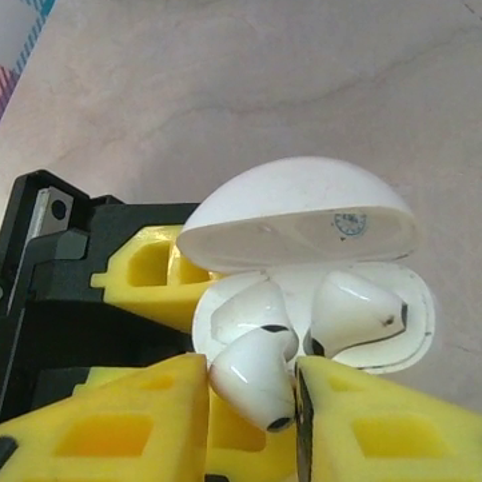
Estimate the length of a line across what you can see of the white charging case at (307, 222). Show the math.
Real size ~ 3.3 cm
Opposite edges: (307, 158), (307, 331)
Size in the image = 331 - 158 = 173 px
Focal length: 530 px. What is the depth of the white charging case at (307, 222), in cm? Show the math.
Depth = focal length * real size / size in the image = 530 * 3.3 / 173 = 10.1 cm
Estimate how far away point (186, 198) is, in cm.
40.4
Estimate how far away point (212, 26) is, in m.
0.447
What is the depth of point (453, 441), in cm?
6.2
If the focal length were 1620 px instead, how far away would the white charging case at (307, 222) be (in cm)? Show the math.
Depth = focal length * real size / size in the image = 1620 * 3.3 / 173 = 30.9 cm
